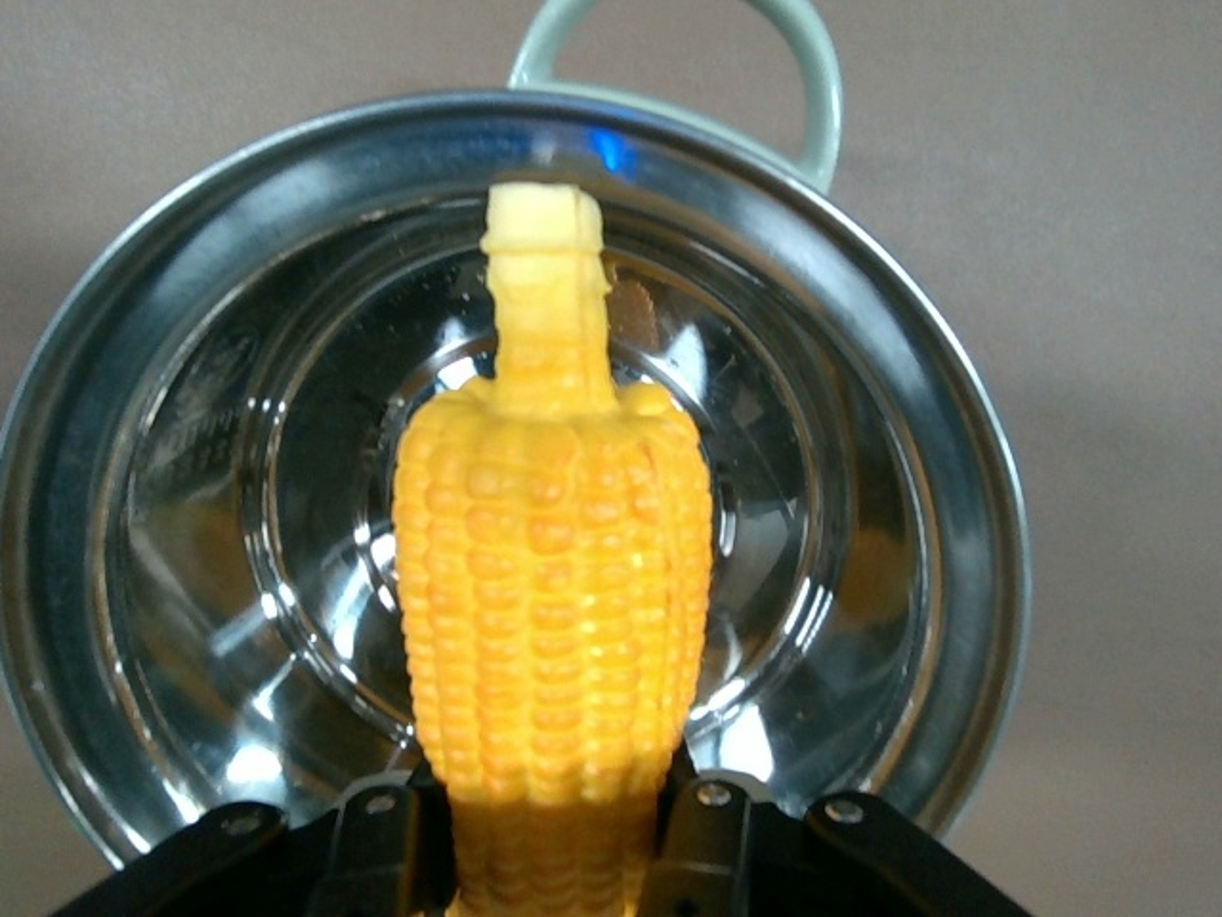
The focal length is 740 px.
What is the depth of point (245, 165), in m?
0.127
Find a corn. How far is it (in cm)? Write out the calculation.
Pixel: (556, 595)
Edges: (396, 550), (713, 550)
Size in the image = 713 - 396 = 317 px
Actual size ~ 5.1 cm
Depth = focal length * actual size / size in the image = 740 * 5.1 / 317 = 11.9 cm
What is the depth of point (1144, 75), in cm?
25.8
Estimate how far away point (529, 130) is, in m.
0.126
